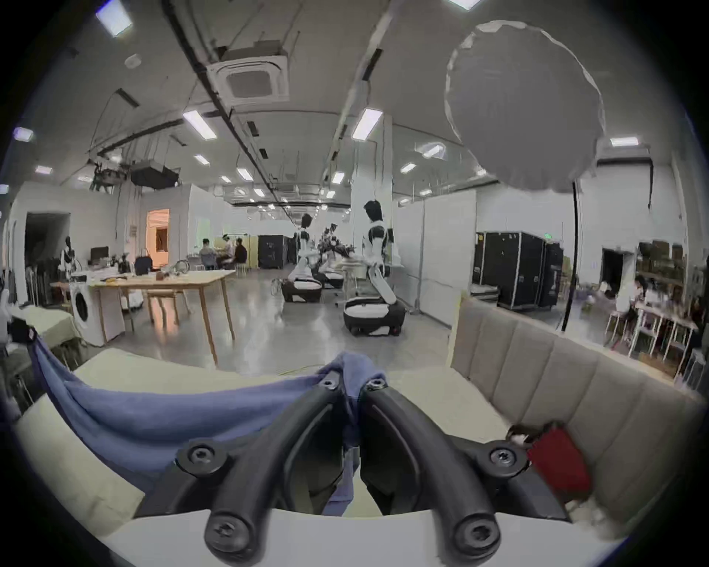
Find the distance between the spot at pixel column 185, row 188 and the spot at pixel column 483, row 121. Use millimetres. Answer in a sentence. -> Taking depth into account, the spot at pixel column 185, row 188 and the spot at pixel column 483, row 121 are 7524 mm apart.
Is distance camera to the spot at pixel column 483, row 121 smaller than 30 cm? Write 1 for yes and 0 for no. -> 0
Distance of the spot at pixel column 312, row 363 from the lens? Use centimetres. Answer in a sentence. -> Measured from the camera, the spot at pixel column 312, row 363 is 173.1 cm away.
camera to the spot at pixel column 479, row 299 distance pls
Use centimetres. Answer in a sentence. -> From the lens, the spot at pixel column 479, row 299 is about 308.1 cm away.
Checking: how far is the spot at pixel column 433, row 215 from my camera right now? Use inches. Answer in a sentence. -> The spot at pixel column 433, row 215 appears at a camera distance of 107.8 in.
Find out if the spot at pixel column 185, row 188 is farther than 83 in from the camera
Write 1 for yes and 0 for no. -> 1
